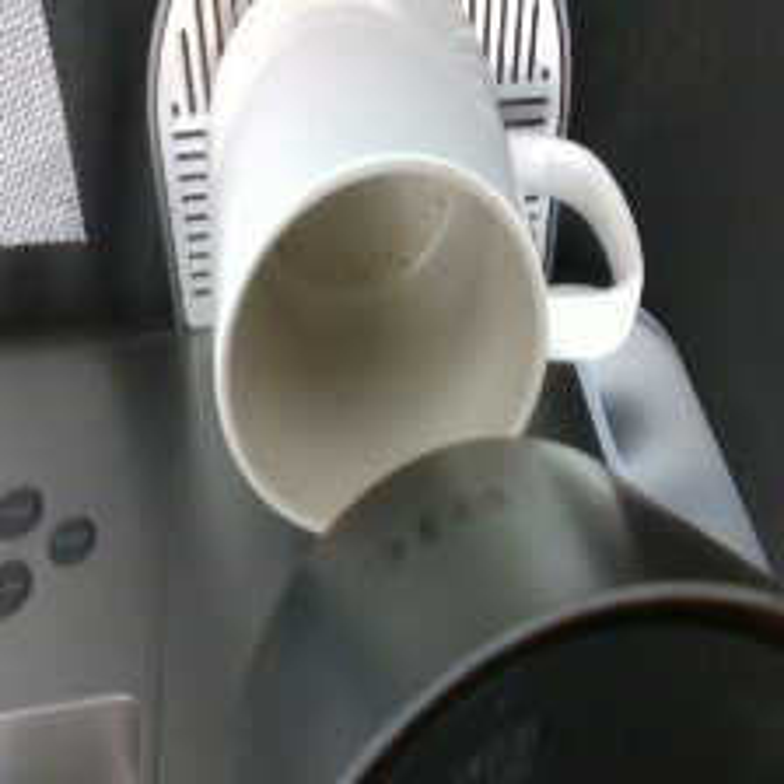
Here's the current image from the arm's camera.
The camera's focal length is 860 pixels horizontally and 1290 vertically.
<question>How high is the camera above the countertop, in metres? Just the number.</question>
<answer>0.30</answer>
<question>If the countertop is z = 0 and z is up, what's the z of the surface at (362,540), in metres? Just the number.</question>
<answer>0.21</answer>
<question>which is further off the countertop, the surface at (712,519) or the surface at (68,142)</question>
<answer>surface at (712,519)</answer>
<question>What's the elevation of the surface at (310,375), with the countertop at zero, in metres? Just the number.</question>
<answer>0.06</answer>
